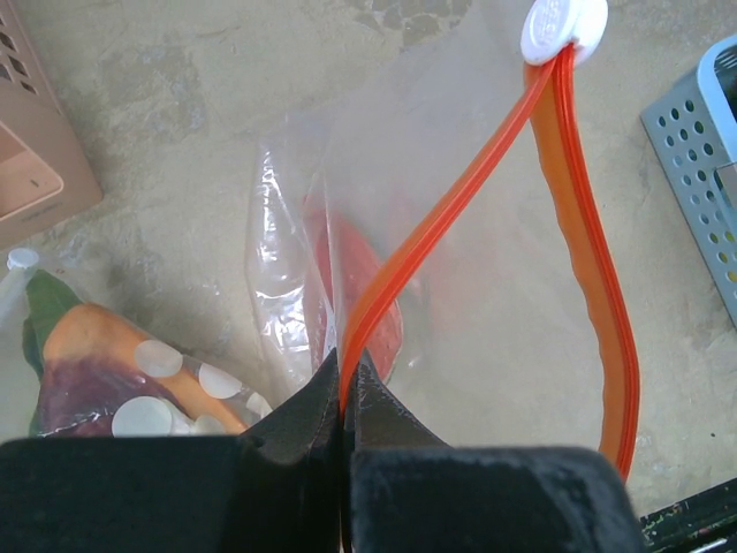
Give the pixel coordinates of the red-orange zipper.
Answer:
(461,196)

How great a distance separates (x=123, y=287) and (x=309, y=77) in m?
0.215

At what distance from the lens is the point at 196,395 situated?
0.280 meters

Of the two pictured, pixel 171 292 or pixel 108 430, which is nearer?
pixel 108 430

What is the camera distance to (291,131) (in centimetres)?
33.9

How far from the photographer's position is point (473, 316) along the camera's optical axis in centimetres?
33.6

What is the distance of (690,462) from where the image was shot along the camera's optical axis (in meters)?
0.331

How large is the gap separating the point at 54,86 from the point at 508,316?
392 mm

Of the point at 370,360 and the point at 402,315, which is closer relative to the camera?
the point at 370,360

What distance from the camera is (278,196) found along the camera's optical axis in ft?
1.111

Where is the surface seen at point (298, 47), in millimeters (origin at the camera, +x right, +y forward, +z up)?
(-58, 339, 177)

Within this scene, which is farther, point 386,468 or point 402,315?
point 402,315

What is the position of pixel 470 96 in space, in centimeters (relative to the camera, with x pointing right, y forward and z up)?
(7.2, 33.4, 13.8)

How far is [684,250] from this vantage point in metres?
0.330

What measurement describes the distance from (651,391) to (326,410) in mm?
330

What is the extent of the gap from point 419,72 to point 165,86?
0.196 metres

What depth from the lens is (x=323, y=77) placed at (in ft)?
1.110

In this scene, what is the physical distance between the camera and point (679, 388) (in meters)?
0.331
